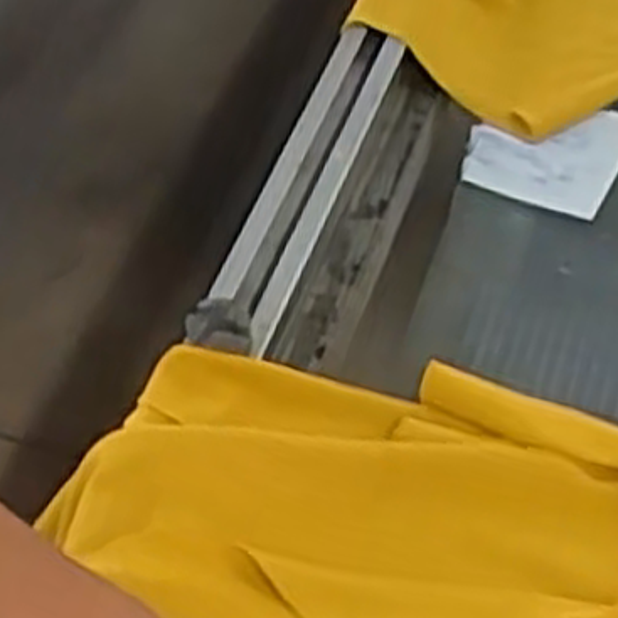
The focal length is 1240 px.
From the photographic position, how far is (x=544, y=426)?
0.71 meters

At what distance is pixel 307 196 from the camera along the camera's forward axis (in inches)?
32.96

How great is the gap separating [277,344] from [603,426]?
0.21 meters

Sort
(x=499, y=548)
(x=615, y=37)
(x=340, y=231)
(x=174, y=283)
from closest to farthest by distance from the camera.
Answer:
(x=499, y=548)
(x=340, y=231)
(x=615, y=37)
(x=174, y=283)

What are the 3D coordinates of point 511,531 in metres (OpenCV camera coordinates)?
(0.109, 0.120, 0.673)

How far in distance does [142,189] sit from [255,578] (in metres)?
1.34

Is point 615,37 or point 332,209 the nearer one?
point 332,209

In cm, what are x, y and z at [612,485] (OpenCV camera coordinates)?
(16.6, 9.8, 69.1)

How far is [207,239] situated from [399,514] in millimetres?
1229

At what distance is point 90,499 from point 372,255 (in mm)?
255

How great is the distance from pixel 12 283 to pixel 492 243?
3.798 ft

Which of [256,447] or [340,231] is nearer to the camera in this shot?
[256,447]

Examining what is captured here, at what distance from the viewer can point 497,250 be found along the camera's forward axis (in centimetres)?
85.0

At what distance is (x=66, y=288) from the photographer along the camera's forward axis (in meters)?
1.86

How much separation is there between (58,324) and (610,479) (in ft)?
4.15

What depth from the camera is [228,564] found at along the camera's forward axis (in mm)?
653

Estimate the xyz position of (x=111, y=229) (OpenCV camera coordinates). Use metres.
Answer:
(-0.304, -0.122, 1.904)

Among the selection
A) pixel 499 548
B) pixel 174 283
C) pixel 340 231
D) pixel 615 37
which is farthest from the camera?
pixel 174 283

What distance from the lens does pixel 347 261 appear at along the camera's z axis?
0.81 metres

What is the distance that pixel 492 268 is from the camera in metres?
0.84

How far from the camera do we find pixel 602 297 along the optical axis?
816 millimetres

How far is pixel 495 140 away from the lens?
889 millimetres

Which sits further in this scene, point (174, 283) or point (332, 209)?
point (174, 283)
